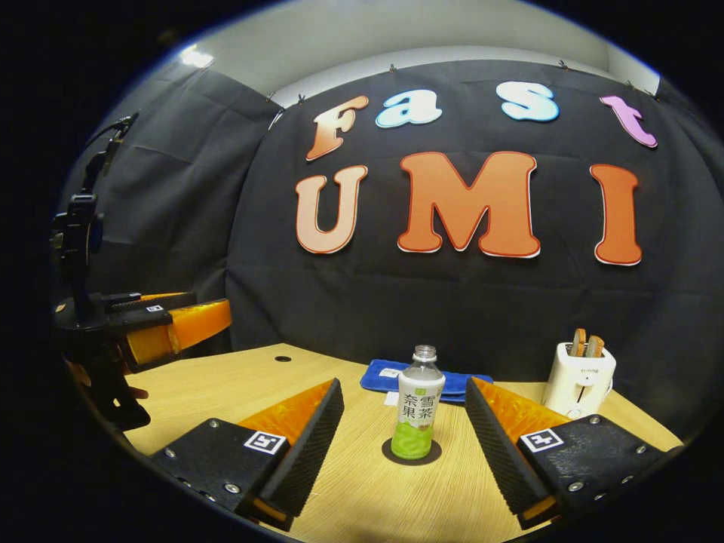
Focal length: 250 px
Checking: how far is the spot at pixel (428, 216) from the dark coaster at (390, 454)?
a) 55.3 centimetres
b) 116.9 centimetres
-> a
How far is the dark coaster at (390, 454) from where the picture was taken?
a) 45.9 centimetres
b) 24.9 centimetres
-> b
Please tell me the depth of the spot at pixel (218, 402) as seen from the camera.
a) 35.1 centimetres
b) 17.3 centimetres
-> a
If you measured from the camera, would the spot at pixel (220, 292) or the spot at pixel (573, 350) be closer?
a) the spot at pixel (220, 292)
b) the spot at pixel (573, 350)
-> b
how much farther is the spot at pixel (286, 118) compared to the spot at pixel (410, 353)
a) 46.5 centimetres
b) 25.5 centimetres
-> a
